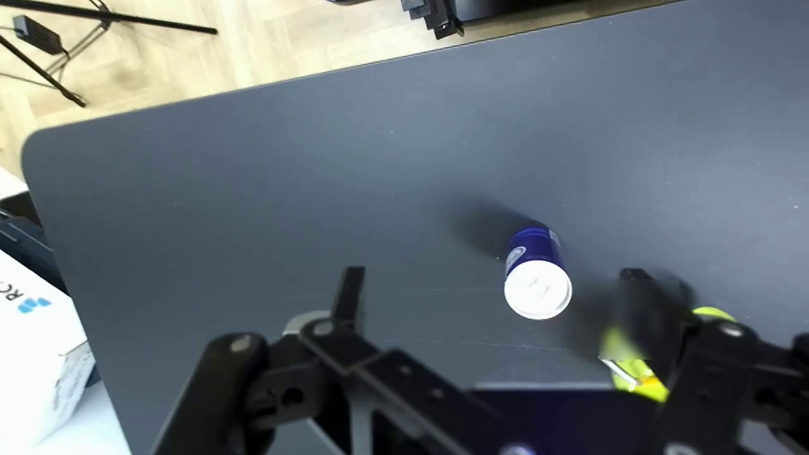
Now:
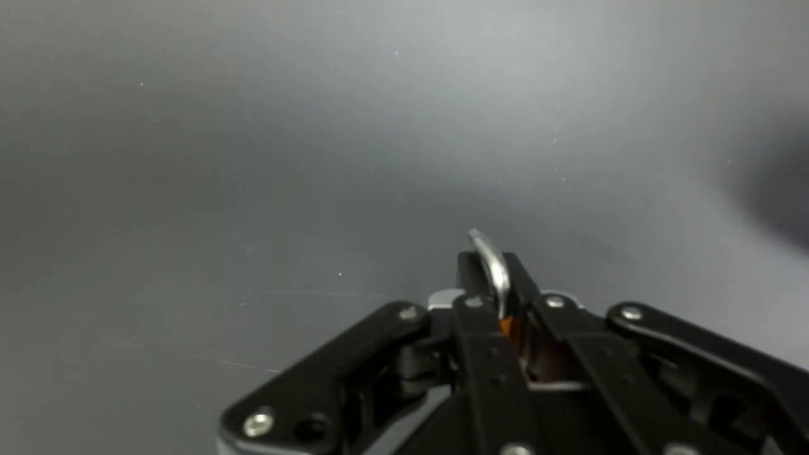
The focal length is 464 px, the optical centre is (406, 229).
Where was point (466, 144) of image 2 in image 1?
[340, 221]
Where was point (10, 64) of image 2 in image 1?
[95, 197]
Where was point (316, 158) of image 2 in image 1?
[271, 233]
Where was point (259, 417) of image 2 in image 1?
on the gripper
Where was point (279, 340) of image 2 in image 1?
[271, 322]
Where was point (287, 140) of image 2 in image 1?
[255, 225]
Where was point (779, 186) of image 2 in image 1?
[474, 228]
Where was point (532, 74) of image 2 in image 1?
[363, 188]
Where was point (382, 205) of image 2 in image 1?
[307, 252]
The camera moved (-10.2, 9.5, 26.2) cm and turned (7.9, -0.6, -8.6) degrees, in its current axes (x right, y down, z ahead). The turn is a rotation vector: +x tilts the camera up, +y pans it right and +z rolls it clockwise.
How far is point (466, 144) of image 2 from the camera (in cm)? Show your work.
In image 1: (340, 221)
Lens distortion: small
Corrected for the turn = (340, 221) rotated by (-7.9, 0.6, 8.6) degrees = (342, 275)
Parallax in y = 275 - 144 = 131 px
Pixels from centre = 275 - 229 = 46 px
Depth = (focal length * move down - pixels from centre * move ahead) / parallax = (464 * 9.5 - 46 * 26.2) / 131 = (4408 - 1205.2) / 131 = 3202.8 / 131 = 24.4 cm
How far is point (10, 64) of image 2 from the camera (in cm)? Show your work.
In image 1: (95, 197)
Lens distortion: small
Corrected for the turn = (95, 197) rotated by (-7.9, 0.6, 8.6) degrees = (107, 216)
Parallax in y = 216 - 64 = 152 px
Pixels from centre = 216 - 229 = -13 px
Depth = (focal length * move down - pixels from centre * move ahead) / parallax = (464 * 9.5 - (-13) * 26.2) / 152 = (4408 - (-340.6)) / 152 = 4748.6 / 152 = 31.2 cm
